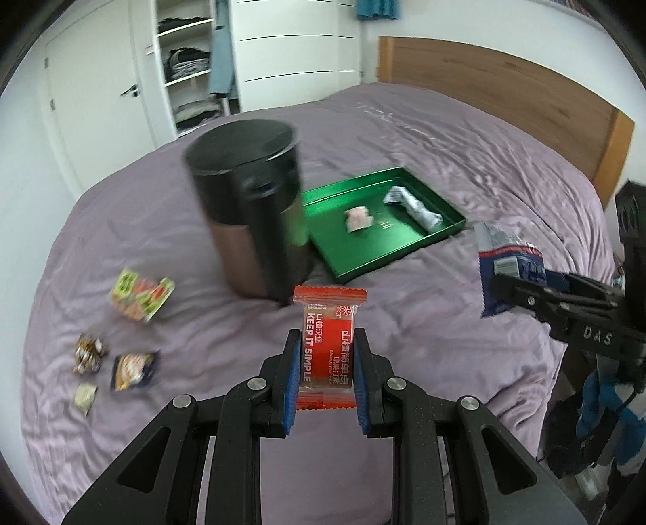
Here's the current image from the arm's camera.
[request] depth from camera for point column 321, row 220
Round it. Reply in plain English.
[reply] From the viewpoint of this photo, point column 321, row 220 is 47 cm away.
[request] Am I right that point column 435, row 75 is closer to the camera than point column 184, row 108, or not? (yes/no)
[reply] Yes
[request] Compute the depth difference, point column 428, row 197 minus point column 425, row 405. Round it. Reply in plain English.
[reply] Behind point column 425, row 405, at a greater camera distance, sits point column 428, row 197, by 44 cm.
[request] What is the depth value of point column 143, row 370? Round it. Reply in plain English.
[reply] The estimated depth of point column 143, row 370 from the camera is 25 cm.
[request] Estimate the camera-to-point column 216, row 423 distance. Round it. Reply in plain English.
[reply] Looking through the camera, point column 216, row 423 is about 6 cm away.
